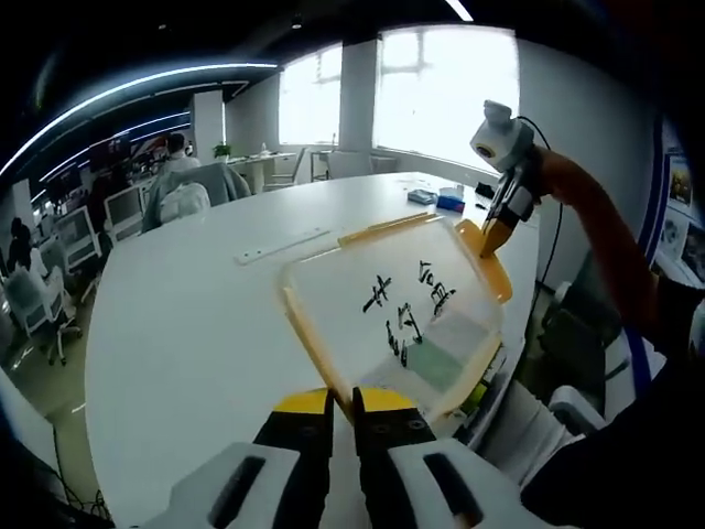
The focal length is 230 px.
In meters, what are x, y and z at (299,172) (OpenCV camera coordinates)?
(-0.748, -1.600, 3.173)

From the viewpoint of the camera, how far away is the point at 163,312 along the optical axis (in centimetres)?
36.6

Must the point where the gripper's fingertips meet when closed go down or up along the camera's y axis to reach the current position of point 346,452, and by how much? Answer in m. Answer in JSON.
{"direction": "down", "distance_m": 0.143}

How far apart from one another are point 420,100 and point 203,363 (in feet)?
9.526

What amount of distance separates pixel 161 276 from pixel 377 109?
9.780ft

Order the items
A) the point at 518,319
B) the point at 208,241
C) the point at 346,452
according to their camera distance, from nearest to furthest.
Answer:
1. the point at 346,452
2. the point at 518,319
3. the point at 208,241

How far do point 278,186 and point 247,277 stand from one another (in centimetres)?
214.8

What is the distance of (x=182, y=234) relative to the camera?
683 millimetres

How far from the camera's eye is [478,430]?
0.695ft

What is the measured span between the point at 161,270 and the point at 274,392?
0.504 m

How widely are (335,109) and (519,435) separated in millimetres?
3830

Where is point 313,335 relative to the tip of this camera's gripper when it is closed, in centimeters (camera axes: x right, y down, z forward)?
(-1.7, -2.0, -0.1)

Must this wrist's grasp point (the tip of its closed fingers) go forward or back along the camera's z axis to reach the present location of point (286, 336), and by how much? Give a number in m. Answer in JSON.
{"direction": "forward", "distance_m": 0.227}

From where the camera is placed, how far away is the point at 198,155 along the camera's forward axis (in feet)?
13.403

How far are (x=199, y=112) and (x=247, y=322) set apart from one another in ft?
19.802

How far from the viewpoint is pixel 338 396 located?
11.0 centimetres

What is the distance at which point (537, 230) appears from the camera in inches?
35.87

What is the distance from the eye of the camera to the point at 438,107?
1.859 metres

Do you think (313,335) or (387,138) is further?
(387,138)

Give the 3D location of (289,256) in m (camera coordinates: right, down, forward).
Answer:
(-0.146, -0.057, 0.555)

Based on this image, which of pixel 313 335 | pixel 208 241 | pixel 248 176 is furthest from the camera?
pixel 248 176

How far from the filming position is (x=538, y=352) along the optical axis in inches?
44.61

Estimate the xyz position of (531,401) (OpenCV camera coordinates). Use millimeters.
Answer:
(390, 261, 329)

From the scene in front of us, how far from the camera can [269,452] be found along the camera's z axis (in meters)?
0.054

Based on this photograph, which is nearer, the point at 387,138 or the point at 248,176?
the point at 387,138

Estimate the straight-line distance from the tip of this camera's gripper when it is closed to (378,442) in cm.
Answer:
6.1

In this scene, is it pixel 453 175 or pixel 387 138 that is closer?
pixel 453 175
